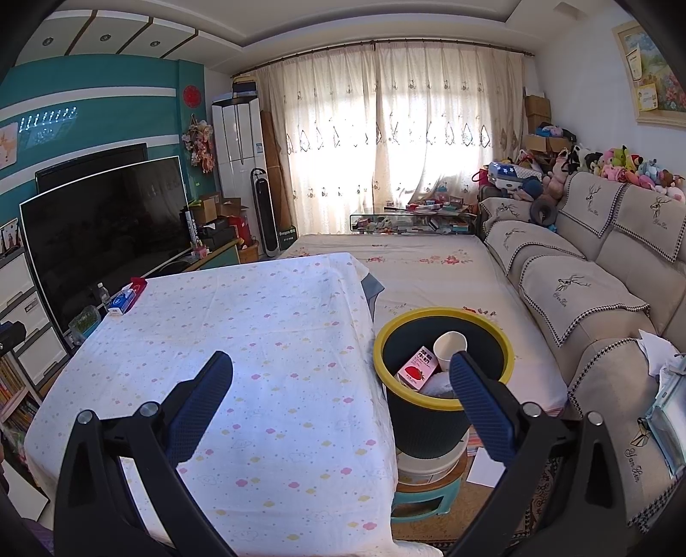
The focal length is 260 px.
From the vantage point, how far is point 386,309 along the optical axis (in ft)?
4.482

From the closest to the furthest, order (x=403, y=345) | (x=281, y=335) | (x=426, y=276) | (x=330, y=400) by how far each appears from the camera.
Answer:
(x=330, y=400) < (x=281, y=335) < (x=403, y=345) < (x=426, y=276)

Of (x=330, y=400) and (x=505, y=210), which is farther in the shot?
(x=505, y=210)

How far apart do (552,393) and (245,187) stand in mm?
2905

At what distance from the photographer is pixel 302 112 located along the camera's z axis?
2.517 meters

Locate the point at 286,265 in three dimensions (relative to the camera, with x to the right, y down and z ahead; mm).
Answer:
(-120, -32, 579)

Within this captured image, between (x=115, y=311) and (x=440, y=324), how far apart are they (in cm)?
74.4

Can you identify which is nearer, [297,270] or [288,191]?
[297,270]

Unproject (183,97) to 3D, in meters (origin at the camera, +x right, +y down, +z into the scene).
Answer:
(-1.574, -1.837, 1.815)

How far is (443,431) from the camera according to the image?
354 mm

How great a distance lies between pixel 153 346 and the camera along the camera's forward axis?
1.208 ft

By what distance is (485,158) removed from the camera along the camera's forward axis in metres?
2.312

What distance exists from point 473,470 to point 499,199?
198.3 cm

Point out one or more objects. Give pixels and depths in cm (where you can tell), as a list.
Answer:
- beige sofa [600,291]
- pink strawberry milk carton [418,369]: 43.0 cm
- white paper cup [448,345]: 46.1 cm
- floral mat [429,266]: 180.3 cm

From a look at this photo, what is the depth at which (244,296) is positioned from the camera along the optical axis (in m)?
0.505

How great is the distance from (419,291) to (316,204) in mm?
1902

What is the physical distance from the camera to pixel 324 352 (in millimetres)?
346

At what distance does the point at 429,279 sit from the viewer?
5.346ft
